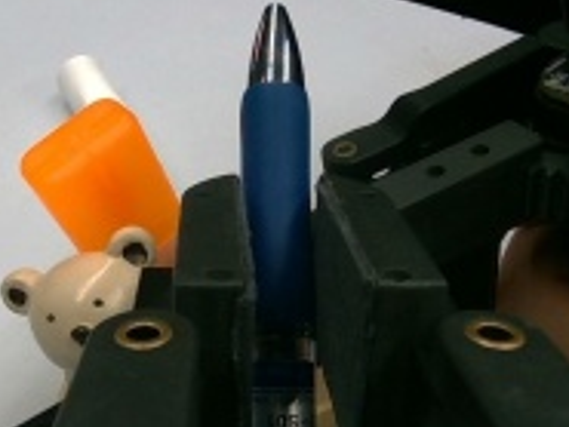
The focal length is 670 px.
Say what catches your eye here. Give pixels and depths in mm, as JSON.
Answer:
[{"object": "orange block", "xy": [103, 179], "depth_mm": 137}, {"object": "blue pen", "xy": [275, 185], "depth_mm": 97}]

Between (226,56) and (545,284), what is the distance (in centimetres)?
29.7

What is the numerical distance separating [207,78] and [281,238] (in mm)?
304

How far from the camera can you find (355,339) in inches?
2.95

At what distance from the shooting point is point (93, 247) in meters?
0.144

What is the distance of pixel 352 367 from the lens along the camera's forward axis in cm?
7.6

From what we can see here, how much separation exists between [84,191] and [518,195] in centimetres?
8.8

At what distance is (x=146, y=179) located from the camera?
0.475 feet

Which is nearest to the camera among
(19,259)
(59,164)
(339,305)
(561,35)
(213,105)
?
(339,305)

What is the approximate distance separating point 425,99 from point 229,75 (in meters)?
0.256

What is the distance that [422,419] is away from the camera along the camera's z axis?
2.86 inches

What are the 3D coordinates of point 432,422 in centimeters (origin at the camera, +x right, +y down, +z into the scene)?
(1.6, 2.2, 7.1)

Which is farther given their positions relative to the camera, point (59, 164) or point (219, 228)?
point (59, 164)

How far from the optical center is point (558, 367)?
0.060 m

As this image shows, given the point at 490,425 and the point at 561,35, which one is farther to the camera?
the point at 561,35

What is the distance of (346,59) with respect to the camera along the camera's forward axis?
0.424 meters

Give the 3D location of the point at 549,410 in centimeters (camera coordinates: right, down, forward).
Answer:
(2.1, 1.6, 5.5)

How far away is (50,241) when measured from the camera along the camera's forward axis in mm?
273
